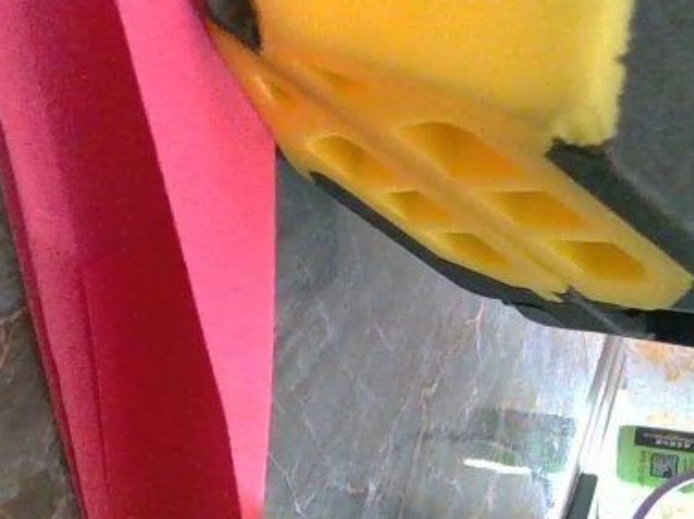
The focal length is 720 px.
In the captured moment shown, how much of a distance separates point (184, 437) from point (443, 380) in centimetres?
12.0

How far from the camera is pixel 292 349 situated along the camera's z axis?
119 millimetres

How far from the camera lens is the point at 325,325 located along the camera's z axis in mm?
130

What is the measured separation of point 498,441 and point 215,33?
20.6 centimetres

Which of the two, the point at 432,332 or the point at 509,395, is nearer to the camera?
the point at 432,332

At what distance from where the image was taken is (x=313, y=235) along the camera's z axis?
0.408 feet

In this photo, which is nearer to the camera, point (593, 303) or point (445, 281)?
point (593, 303)

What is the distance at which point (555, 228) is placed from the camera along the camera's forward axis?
8.0cm

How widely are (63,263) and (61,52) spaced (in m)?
0.020

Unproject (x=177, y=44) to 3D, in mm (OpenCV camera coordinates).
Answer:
(-17, -22, 73)

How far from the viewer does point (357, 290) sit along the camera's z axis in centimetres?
14.2

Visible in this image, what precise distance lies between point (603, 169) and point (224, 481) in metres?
0.055

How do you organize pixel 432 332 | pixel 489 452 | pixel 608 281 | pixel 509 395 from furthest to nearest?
pixel 509 395 > pixel 489 452 > pixel 432 332 > pixel 608 281

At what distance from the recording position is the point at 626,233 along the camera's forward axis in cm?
7.5

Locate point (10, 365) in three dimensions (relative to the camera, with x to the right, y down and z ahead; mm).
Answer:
(-33, 10, 68)

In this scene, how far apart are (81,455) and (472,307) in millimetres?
155

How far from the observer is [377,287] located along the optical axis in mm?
151

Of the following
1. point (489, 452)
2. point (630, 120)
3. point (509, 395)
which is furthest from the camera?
point (509, 395)

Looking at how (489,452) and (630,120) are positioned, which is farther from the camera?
(489,452)

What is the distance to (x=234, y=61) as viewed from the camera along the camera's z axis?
78 mm

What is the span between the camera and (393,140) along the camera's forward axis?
7.7 centimetres

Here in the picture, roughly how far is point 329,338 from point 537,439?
0.674 ft

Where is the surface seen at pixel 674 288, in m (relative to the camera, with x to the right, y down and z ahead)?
(0.035, 0.003, 0.082)
